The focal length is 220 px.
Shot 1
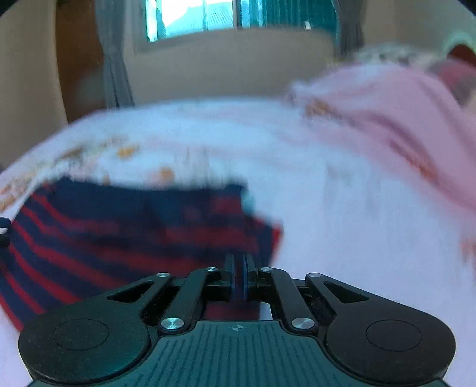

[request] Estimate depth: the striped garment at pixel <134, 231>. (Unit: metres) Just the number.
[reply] 0.218
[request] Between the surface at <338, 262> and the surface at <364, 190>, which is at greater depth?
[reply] surface at <364, 190>
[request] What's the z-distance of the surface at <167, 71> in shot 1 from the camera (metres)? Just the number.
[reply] 1.490
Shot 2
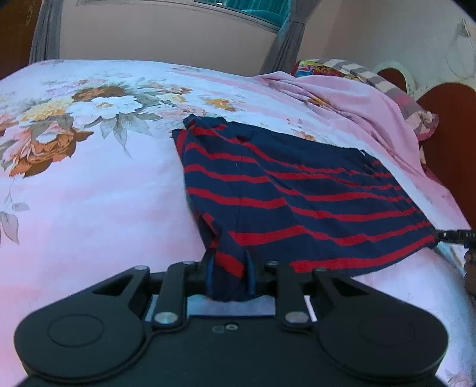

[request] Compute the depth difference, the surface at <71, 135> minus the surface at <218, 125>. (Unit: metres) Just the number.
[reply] -0.078
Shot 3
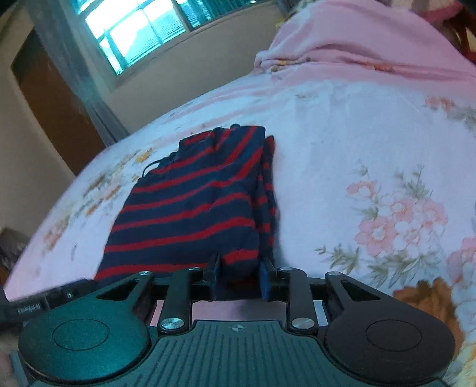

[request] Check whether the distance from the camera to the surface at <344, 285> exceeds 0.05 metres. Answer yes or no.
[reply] Yes
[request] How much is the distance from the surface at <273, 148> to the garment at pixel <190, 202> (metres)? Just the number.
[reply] 0.135
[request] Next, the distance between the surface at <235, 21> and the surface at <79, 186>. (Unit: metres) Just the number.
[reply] 1.538
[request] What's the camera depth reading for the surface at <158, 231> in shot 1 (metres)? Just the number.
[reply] 0.217
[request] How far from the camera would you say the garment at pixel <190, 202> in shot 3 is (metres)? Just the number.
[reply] 0.224
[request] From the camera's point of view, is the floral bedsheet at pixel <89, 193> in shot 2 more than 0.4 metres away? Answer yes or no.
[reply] No
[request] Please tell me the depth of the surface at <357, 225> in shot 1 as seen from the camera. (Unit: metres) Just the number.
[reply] 0.220
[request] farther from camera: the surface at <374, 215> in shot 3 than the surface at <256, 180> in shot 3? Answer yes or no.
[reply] No
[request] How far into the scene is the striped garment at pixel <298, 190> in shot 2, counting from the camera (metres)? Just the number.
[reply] 0.245
